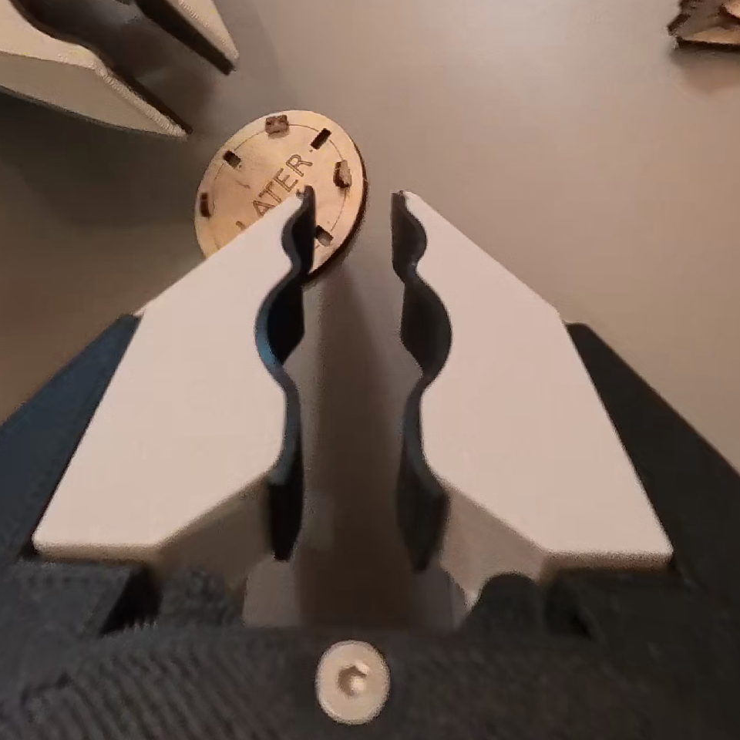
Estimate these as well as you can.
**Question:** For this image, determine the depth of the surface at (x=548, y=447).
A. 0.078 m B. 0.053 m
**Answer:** A

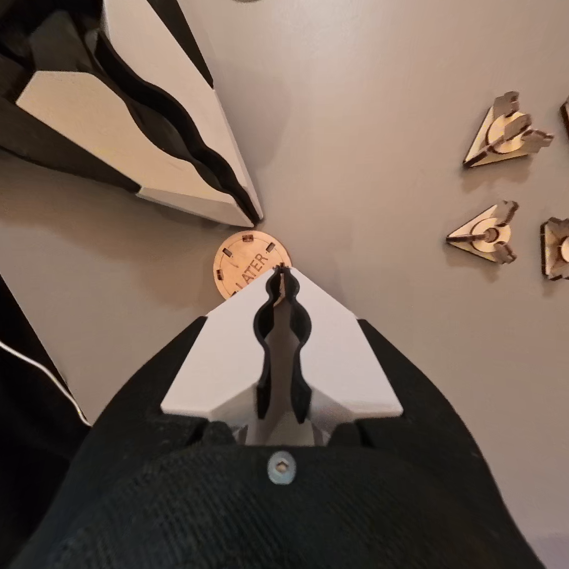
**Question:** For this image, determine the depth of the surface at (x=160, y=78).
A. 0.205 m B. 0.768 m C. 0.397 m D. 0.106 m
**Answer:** D

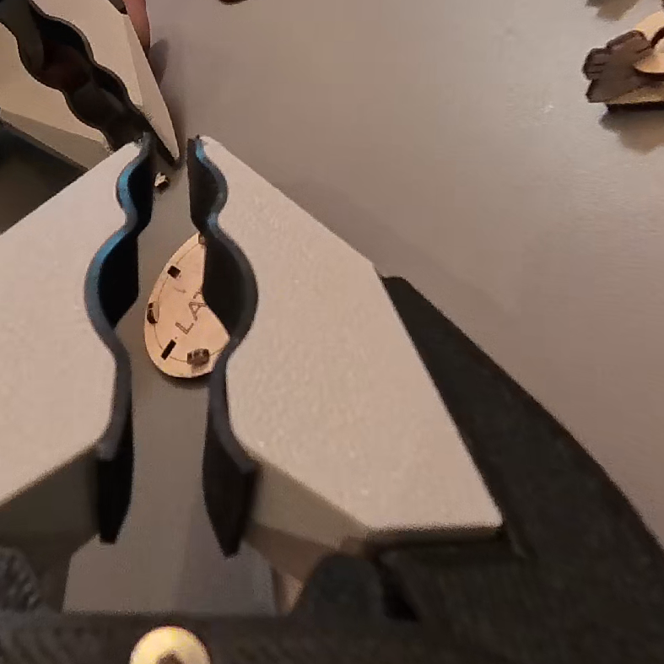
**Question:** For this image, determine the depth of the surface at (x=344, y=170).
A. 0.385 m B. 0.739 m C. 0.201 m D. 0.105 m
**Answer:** C

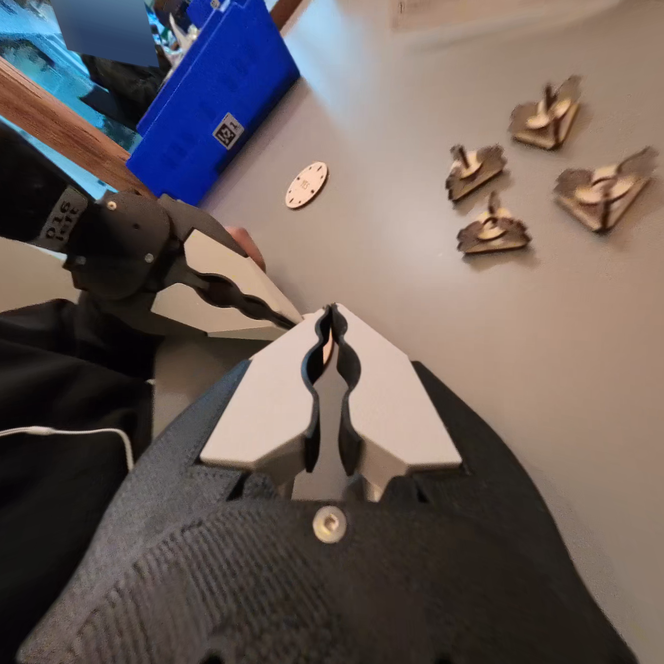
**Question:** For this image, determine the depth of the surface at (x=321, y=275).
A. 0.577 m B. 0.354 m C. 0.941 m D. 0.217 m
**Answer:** D

